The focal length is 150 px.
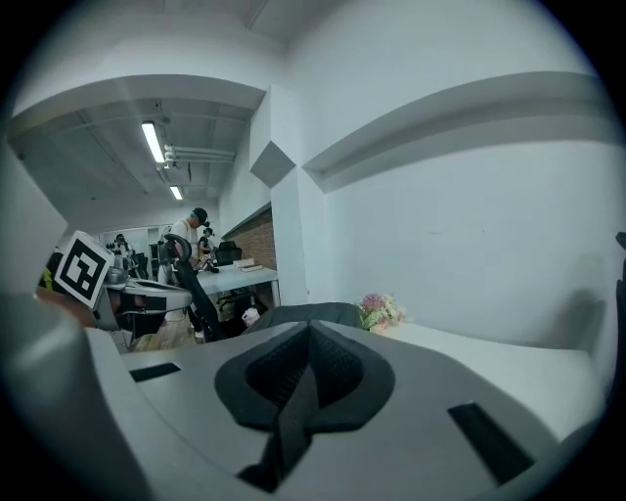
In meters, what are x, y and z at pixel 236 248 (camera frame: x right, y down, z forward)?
(-1.427, -0.007, 2.605)

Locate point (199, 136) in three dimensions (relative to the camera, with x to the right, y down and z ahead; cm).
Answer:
(-203.0, -201.5, 188.1)

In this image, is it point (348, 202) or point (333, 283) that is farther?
point (333, 283)

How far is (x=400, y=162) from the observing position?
1.669ft

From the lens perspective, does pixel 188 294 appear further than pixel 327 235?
No

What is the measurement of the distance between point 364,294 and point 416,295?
0.869 feet

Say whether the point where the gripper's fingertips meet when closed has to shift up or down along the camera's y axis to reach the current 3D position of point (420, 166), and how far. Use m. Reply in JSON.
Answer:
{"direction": "up", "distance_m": 0.368}

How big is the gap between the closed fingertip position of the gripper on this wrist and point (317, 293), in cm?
76.8

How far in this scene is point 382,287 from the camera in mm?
647

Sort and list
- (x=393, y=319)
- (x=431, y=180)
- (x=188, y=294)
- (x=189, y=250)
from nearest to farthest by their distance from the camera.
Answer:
(x=188, y=294) → (x=393, y=319) → (x=431, y=180) → (x=189, y=250)

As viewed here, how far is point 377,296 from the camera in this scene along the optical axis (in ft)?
1.369

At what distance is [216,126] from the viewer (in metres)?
1.795

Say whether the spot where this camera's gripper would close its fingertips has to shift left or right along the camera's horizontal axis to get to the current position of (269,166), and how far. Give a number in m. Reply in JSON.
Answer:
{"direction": "left", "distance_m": 0.268}

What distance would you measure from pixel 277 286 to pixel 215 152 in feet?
8.813

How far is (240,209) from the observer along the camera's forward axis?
215.7 centimetres

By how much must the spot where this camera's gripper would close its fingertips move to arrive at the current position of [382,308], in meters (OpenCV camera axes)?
(0.209, 0.119, 0.275)

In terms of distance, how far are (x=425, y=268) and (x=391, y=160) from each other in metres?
0.468

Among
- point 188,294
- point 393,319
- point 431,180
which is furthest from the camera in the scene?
point 431,180

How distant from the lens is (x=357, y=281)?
761 millimetres

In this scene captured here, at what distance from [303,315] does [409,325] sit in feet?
1.085

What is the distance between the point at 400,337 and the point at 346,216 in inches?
23.85

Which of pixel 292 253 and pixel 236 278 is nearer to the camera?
pixel 292 253

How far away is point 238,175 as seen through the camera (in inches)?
86.48

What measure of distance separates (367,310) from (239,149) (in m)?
2.955

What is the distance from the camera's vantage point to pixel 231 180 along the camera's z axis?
8.800ft

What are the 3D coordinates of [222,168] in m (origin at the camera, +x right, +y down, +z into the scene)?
(-2.291, -2.043, 3.182)

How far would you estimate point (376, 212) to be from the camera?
2.091 feet
